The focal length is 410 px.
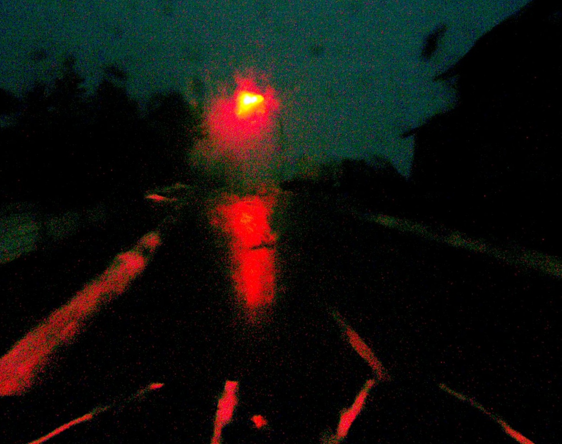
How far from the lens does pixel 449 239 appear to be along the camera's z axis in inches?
353

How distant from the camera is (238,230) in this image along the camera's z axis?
1138 centimetres

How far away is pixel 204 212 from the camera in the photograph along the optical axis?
17.3 metres

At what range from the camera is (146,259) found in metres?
7.69

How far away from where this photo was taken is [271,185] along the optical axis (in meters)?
37.2

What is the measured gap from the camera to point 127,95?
4483cm

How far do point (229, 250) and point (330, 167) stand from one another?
97.5ft

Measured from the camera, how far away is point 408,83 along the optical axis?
1.62m

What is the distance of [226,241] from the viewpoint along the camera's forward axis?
9.79 m

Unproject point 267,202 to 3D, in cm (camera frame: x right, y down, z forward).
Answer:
(-71, -99, 2096)

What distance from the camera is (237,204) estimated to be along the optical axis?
66.5ft

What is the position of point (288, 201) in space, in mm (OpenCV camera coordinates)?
(344, -1087, 21600)

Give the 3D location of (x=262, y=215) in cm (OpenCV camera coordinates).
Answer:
(-72, -26, 1513)
